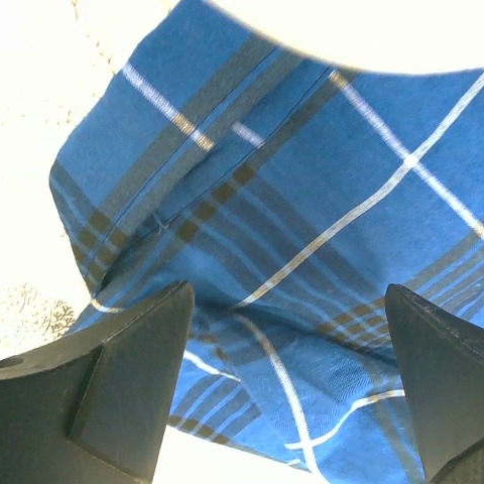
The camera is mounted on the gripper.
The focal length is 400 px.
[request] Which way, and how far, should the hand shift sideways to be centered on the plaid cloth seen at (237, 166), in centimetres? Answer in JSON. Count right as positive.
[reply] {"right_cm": -1.8}
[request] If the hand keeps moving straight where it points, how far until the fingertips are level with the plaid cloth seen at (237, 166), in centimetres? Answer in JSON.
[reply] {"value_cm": 2.7}
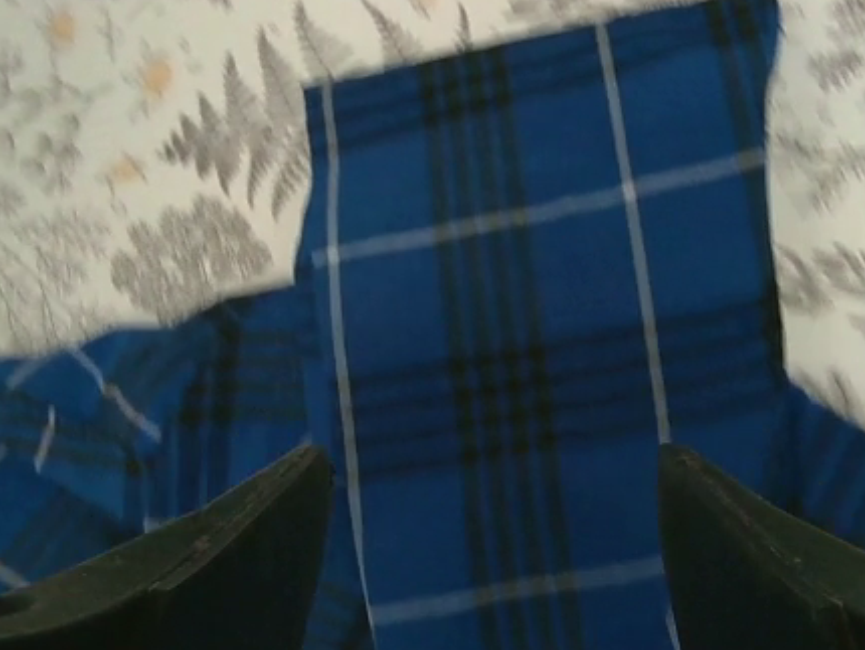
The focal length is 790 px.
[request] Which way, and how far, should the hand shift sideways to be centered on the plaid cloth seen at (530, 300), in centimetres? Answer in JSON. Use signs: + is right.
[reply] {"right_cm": 1.2}
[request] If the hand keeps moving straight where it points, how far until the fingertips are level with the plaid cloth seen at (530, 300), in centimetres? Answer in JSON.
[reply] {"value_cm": 10.4}
